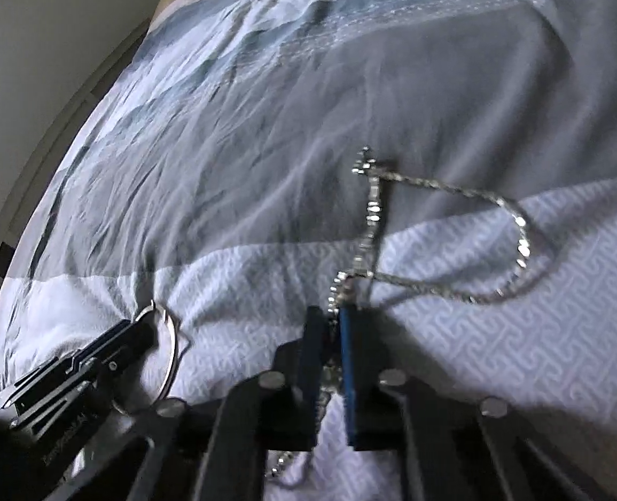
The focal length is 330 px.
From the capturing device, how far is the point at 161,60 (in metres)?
0.548

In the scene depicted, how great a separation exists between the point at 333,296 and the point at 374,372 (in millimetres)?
34

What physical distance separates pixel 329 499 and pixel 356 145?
0.137m

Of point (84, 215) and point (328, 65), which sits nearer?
point (328, 65)

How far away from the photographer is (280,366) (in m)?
0.090

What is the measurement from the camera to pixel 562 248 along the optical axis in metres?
0.077

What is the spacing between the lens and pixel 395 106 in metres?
0.138

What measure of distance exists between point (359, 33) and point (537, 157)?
0.162 m

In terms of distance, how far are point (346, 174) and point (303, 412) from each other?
9.4 cm

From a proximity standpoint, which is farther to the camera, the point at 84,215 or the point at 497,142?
the point at 84,215

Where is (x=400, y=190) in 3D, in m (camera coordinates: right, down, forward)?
(0.034, -0.022, 0.116)

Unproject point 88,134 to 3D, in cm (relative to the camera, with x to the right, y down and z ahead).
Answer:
(-48.2, -23.9, 56.2)

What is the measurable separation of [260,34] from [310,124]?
0.685 ft

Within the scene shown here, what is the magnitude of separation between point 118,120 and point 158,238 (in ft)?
1.302

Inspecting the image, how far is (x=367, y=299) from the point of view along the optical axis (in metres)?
0.105

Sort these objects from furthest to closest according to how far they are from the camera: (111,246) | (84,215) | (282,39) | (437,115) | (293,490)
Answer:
(84,215)
(282,39)
(111,246)
(437,115)
(293,490)

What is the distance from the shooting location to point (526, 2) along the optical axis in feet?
0.424

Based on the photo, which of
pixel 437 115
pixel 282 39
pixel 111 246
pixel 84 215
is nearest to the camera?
pixel 437 115

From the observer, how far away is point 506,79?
0.112m

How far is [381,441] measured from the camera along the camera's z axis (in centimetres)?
6.6

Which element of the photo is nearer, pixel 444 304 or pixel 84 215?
pixel 444 304

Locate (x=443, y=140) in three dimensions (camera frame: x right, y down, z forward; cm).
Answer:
(5.3, -4.3, 11.6)

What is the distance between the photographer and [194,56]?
392 millimetres
